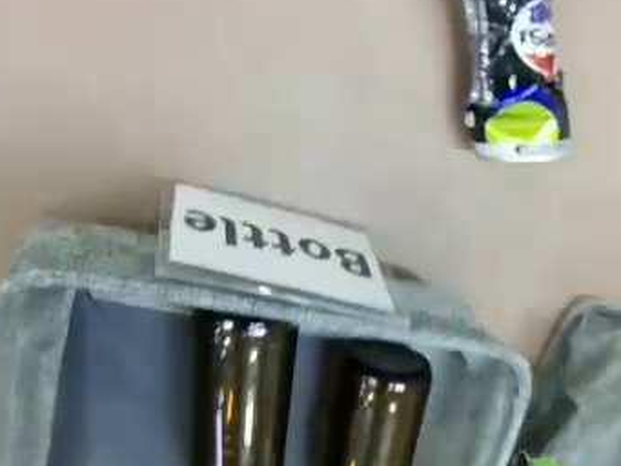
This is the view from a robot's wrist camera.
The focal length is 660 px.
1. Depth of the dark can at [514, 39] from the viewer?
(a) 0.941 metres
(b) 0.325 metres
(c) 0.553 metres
b
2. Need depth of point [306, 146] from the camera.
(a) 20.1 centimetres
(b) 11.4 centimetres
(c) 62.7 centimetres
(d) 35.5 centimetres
d
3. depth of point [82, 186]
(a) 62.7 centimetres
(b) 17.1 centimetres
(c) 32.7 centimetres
c
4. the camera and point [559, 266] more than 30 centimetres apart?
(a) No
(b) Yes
b
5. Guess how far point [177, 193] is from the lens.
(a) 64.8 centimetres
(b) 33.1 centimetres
b
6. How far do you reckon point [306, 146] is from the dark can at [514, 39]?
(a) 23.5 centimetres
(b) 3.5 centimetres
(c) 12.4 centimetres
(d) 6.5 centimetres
c
